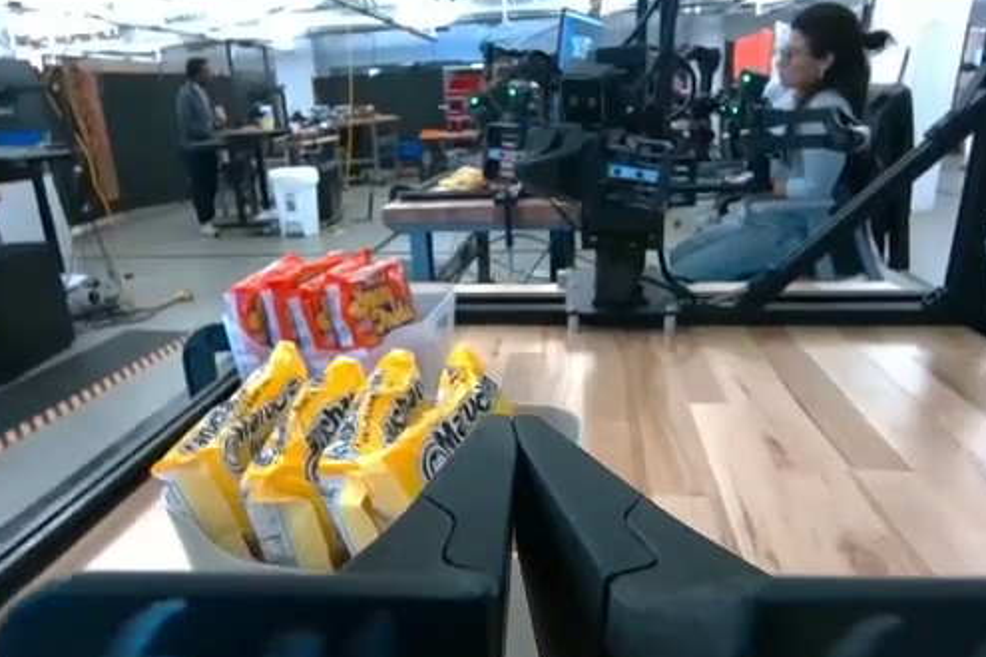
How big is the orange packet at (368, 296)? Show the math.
Real span: about 6.9 cm
Edges: (362, 268), (380, 344)
Apparent span = sqrt((380 - 362)^2 + (344 - 268)^2) = 78 px
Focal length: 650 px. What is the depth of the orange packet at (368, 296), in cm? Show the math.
Distance = focal length * real span / apparent span = 650 * 6.9 / 78 = 57.5 cm
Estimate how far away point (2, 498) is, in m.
2.15
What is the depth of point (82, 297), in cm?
415.8
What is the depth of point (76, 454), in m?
2.41
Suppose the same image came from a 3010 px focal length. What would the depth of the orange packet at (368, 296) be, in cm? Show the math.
Distance = focal length * real span / apparent span = 3010 * 6.9 / 78 = 266.3 cm
